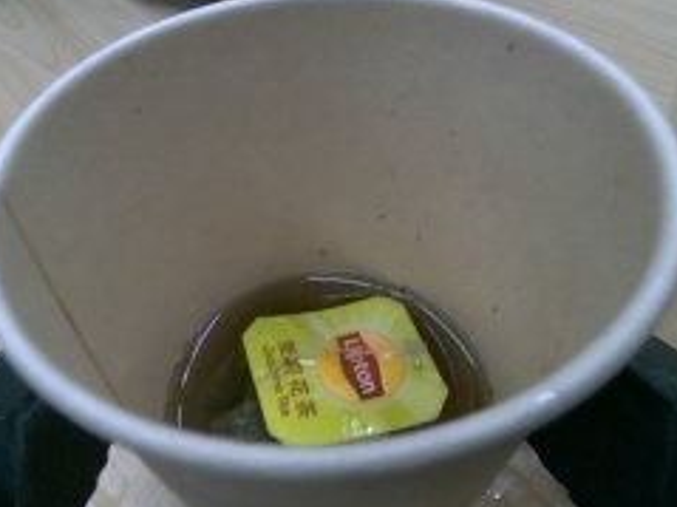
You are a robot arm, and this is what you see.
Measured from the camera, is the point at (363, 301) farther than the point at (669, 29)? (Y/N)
N

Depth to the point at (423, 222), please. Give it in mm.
103 mm

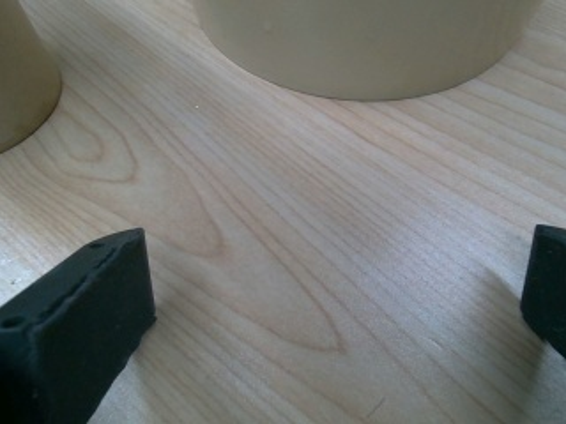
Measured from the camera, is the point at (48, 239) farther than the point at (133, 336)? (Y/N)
Y

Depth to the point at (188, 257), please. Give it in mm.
104 mm

